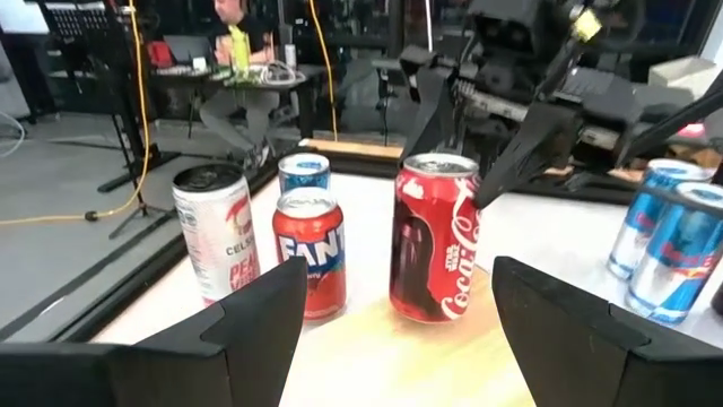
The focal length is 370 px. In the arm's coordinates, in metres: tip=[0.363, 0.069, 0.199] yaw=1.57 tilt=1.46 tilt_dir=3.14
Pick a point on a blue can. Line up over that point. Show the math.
Blue can: at (302, 173)
Where the gripper would land: below the picture
Error right in the picture ≈ -0.070 m
Error up in the picture ≈ 0.249 m
Picture right, in the arm's axes = (cos(yaw), sin(yaw)) = (cos(1.57), sin(1.57)) = (0.001, 1.000)
Picture up, in the arm's axes = (-sin(yaw), cos(yaw)) = (-1.000, 0.001)
Move = error right * picture right + error up * picture up = -0.070 * (0.001, 1.000) + 0.249 * (-1.000, 0.001) = (-0.249, -0.070) m
New position = tip + move = (0.363, 0.069) + (-0.249, -0.070) = (0.114, -0.001) m
Length of the move = sqrt((-0.249)^2 + (-0.070)^2) = 0.259 m
Lined up to begin with (within 0.02 m)? 0.259 >= 0.02, so no
